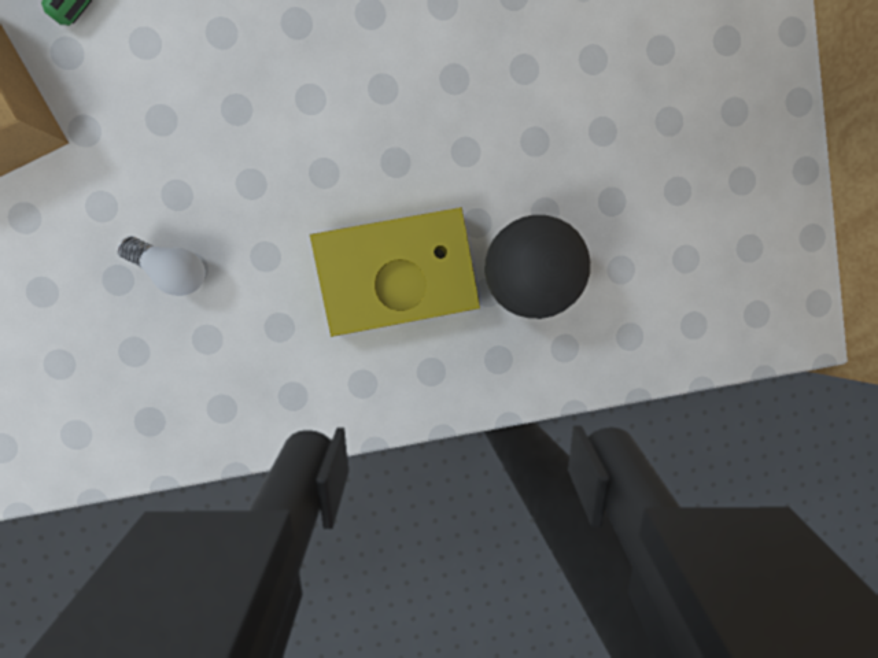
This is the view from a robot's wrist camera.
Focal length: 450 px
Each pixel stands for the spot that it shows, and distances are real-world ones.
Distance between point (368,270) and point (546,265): 0.097 m
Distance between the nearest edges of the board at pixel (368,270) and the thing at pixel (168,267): 0.062 m
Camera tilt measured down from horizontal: 84 degrees
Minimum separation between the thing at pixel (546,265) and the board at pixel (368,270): 0.006 m
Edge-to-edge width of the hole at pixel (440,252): 0.008 m
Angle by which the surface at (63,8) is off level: 52 degrees
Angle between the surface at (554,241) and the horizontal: 24 degrees
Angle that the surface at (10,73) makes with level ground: 90 degrees
